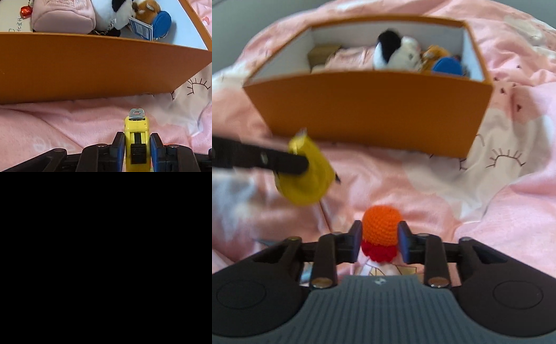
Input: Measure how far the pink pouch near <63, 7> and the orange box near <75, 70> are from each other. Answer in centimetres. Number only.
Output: 10.6
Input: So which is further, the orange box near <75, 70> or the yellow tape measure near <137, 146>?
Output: orange box
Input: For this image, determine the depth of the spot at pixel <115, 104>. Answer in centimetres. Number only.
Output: 27.6
